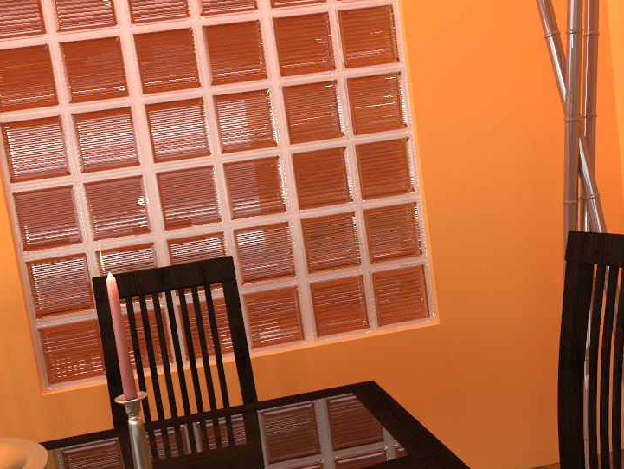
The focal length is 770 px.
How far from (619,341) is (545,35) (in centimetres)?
101

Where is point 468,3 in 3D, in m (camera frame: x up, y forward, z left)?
(0.62, 2.10, -0.42)

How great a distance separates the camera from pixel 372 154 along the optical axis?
209 cm

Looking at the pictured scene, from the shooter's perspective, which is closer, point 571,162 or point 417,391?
point 571,162

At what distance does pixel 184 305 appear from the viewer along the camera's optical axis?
4.98ft

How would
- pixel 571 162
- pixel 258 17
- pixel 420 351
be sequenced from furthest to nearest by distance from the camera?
1. pixel 420 351
2. pixel 258 17
3. pixel 571 162

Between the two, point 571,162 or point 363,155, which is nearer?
point 571,162

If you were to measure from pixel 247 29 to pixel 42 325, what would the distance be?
0.93 meters

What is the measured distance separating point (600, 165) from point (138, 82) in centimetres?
129

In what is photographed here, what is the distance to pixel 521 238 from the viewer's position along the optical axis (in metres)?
2.18

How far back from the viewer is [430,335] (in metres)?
2.14

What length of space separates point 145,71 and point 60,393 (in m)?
0.86

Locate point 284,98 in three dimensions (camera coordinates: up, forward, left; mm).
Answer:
(356, 2034, 73)

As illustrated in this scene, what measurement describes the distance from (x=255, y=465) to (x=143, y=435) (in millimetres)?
165

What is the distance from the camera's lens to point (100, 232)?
197 centimetres

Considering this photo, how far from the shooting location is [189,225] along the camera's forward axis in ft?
6.58

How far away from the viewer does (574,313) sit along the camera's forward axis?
1.18 meters

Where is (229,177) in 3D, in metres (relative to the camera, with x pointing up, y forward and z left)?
(0.15, 2.03, 0.22)

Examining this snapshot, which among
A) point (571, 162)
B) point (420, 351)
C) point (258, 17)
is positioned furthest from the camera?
point (420, 351)

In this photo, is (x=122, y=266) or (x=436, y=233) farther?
(x=436, y=233)

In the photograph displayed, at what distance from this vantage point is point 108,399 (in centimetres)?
198

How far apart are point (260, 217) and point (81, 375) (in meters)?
0.63

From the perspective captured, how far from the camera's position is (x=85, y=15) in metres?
1.93
